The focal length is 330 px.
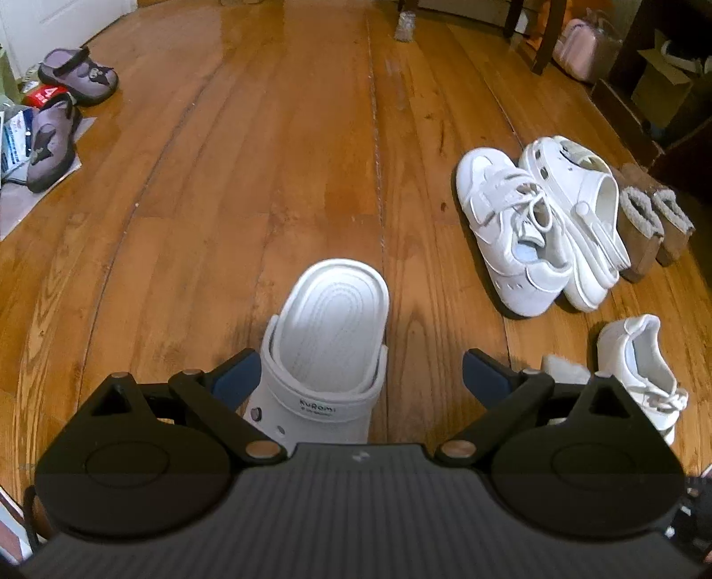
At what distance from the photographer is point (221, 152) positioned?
0.429 m

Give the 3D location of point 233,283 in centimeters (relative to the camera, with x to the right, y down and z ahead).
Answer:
(-13.5, 0.8, 33.3)

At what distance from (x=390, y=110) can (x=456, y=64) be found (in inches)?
12.99

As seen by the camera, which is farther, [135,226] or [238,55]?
[238,55]

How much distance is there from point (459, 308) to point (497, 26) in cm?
119.8

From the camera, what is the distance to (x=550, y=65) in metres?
0.811

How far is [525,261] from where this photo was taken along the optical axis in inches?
11.71

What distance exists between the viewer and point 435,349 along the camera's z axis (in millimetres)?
320

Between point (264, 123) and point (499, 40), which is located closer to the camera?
point (264, 123)

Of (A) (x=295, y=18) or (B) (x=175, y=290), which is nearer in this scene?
(B) (x=175, y=290)

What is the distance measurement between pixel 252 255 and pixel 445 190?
0.866ft

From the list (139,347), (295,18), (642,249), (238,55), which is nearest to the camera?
(139,347)

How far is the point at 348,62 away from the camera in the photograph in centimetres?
60.2

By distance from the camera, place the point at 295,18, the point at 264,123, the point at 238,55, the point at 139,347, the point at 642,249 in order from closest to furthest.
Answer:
the point at 139,347 → the point at 642,249 → the point at 264,123 → the point at 238,55 → the point at 295,18

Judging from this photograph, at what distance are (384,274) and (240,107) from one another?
0.396m

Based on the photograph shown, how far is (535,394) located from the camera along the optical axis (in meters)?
0.076

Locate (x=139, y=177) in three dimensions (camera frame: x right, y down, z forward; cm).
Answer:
(-32.9, -14.6, 39.6)

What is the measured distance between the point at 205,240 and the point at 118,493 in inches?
14.00

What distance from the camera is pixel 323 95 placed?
1.716 ft

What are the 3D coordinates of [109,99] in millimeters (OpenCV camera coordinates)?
(-581, -408, 513)

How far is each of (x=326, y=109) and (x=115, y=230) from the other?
37.7 centimetres

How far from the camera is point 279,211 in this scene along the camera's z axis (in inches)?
15.14

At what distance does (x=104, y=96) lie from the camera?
0.498 meters
